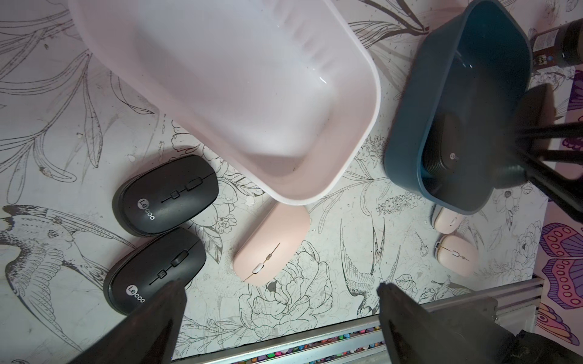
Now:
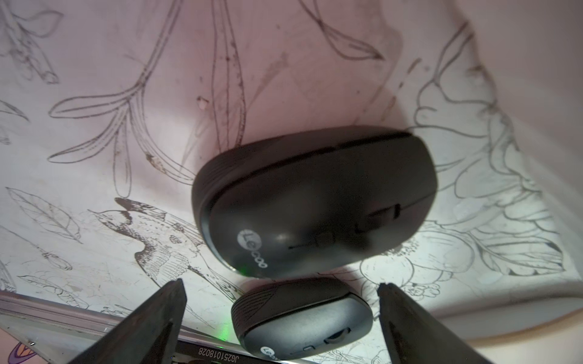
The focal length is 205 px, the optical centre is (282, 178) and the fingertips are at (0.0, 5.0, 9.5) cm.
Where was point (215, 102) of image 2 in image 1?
[86, 134]
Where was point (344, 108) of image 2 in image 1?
[146, 130]
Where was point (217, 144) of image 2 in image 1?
[88, 154]
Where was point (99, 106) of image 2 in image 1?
[13, 143]
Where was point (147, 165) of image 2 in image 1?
[40, 174]
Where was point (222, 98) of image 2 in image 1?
[90, 132]
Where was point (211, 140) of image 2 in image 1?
[84, 152]
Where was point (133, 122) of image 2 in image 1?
[35, 149]
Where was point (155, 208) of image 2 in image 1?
[39, 207]
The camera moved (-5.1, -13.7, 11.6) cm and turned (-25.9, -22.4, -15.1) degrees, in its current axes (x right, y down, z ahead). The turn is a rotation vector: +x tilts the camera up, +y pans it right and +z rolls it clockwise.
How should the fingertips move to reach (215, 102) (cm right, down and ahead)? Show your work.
In image 1: (86, 134)
Lens distortion: small
Corrected for the turn = (86, 134) rotated by (25.9, 22.4, 15.1) degrees = (202, 2)
Parallax in y = 2 - 102 = -100 px
Pixels from centre = 2 - 178 = -176 px
Depth = (focal length · move down - pixels from centre · move ahead) / parallax = (205 · (-13.7) - (-176) · 11.6) / (-100) = (-2808.5 - (-2041.6)) / (-100) = -766.9 / (-100) = 7.7 cm
Right of the camera ≈ -2.5 cm
Down from the camera ≈ -2.7 cm
From the fingertips = (right, down, depth) - fingertips = (-2.5, -2.7, 7.7) - (0.0, 5.0, 9.5) = (-2.5, -7.7, -1.8) cm
If I closed now, would that point be between the fingertips? no
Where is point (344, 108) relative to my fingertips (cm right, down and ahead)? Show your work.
In image 1: (146, 130)
Lens distortion: small
Corrected for the turn = (146, 130) rotated by (25.9, 22.4, 15.1) degrees = (252, 1)
Parallax in y = 1 - 108 = -107 px
Pixels from centre = 1 - 178 = -177 px
Depth = (focal length · move down - pixels from centre · move ahead) / parallax = (205 · (-13.7) - (-177) · 11.6) / (-107) = (-2808.5 - (-2053.2)) / (-107) = -755.3 / (-107) = 7.1 cm
Right of the camera = (x - centre x) · depth / focal length = (344 - 282) · 7.1 / 205 = 2.1 cm
Down from the camera = (y - centre y) · depth / focal length = (108 - 178) · 7.1 / 205 = -2.4 cm
From the fingertips = (right, down, depth) - fingertips = (2.1, -2.4, 7.1) - (0.0, 5.0, 9.5) = (2.1, -7.4, -2.4) cm
If I closed now, would that point be between the fingertips? no
